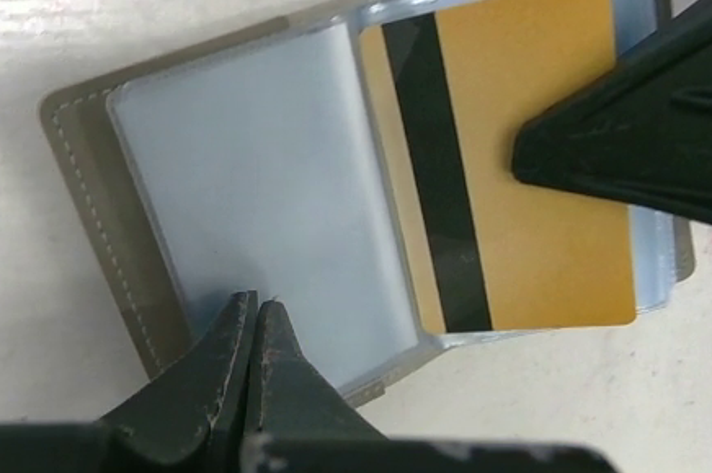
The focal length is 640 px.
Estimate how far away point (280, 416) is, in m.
0.081
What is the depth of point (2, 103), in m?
0.133
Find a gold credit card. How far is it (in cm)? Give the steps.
Position in the image: (505, 255)
Edge pixels: (482, 0), (519, 328)
Size in the image = sqrt((519 - 482)^2 + (328 - 0)^2) = 330 px
True size: about 8.1 cm
Distance = focal length * true size / size in the image = 640 * 8.1 / 330 = 15.7 cm
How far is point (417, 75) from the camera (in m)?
0.151
